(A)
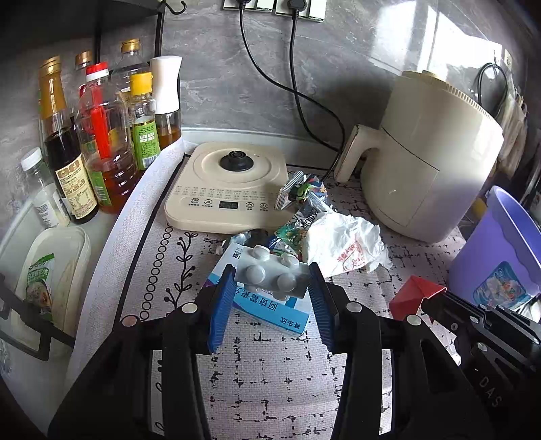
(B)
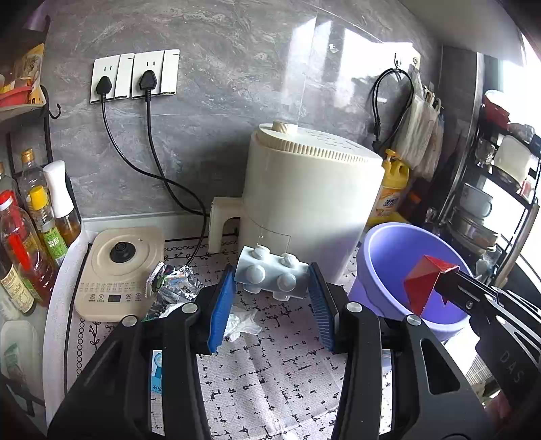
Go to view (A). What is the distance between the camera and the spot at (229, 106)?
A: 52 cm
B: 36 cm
B
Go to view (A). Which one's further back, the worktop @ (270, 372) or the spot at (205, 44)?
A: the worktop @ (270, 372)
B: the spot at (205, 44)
B
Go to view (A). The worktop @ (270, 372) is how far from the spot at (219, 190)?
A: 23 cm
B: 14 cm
A
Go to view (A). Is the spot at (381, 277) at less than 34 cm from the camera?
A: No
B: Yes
B
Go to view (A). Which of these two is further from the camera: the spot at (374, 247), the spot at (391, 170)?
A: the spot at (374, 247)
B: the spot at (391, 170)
B
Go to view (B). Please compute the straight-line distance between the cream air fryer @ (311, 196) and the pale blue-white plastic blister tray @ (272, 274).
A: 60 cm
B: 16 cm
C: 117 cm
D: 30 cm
B
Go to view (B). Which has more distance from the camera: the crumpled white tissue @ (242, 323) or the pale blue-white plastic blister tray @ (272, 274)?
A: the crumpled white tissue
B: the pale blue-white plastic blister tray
A
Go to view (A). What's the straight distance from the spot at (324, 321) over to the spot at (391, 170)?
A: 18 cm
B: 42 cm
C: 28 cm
C
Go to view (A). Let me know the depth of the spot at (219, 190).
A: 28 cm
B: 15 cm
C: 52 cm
A
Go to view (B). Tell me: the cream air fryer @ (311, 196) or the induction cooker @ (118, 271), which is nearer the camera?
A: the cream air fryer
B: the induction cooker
A
